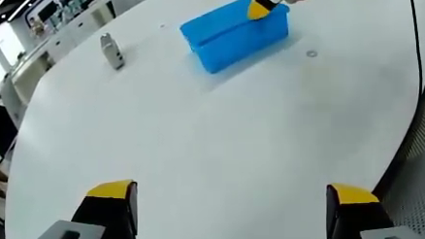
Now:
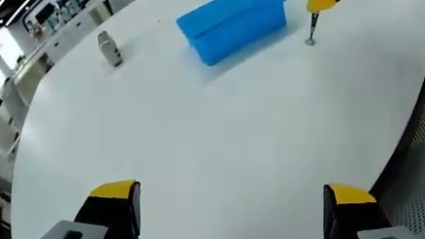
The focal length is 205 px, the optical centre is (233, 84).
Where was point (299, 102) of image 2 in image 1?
[299, 112]
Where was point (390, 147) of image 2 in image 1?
[386, 157]
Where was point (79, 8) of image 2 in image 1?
[81, 8]
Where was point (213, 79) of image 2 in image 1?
[216, 86]
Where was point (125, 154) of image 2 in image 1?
[125, 157]
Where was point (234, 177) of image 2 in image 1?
[233, 183]
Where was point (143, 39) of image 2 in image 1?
[146, 43]
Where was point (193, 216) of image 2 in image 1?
[192, 219]
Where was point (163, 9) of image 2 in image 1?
[167, 14]
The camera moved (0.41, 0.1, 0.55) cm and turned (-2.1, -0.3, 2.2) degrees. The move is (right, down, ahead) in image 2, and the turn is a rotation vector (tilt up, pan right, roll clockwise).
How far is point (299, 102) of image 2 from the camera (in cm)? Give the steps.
In image 1: (299, 112)
Lens distortion: small
Corrected for the turn = (299, 112) rotated by (2.1, 0.3, -2.2) degrees = (301, 102)
Disparity in x = 301 − 299 = 2 px, too small to triangulate
Estimated depth ≈ 22.3 cm
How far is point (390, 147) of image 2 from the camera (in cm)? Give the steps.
In image 1: (386, 157)
Lens distortion: too large to triangulate
Estimated depth ≈ 14.9 cm
